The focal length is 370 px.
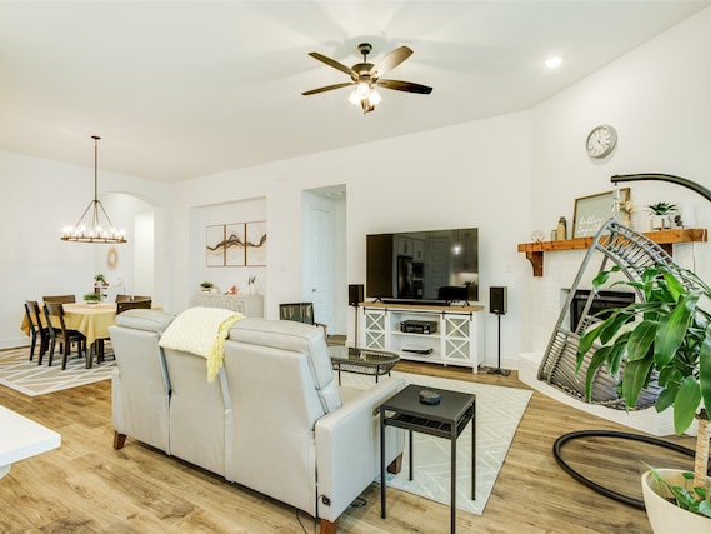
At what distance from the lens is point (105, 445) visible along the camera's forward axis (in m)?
2.62

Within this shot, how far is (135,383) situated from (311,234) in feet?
13.9

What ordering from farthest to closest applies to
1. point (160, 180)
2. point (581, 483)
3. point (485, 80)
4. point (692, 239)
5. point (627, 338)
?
point (160, 180) > point (485, 80) > point (692, 239) > point (581, 483) > point (627, 338)

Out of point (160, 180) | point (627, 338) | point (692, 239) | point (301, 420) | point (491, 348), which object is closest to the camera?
point (627, 338)

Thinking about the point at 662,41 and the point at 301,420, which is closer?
the point at 301,420

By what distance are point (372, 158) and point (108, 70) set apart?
323 centimetres

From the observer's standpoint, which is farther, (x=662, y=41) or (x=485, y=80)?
(x=485, y=80)

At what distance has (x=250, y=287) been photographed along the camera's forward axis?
7007 millimetres

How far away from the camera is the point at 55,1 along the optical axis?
2.62 meters

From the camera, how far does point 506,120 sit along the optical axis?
4467 millimetres

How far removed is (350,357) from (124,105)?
376cm

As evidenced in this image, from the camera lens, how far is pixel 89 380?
4118 mm

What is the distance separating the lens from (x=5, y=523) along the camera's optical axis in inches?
72.9

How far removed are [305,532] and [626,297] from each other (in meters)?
3.28

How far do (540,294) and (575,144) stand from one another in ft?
5.24

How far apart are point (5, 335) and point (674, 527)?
26.1 feet

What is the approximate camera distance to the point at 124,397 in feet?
8.09

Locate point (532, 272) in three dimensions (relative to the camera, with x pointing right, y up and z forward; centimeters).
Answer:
(201, -6, 415)

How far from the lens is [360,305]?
5.09m

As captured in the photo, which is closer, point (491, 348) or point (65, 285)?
point (491, 348)

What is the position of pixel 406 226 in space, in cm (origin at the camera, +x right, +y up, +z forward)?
(72, 56, 519)

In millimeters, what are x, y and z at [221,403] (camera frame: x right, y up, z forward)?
(-698, -713, 1959)

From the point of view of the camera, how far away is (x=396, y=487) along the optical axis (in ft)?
6.83
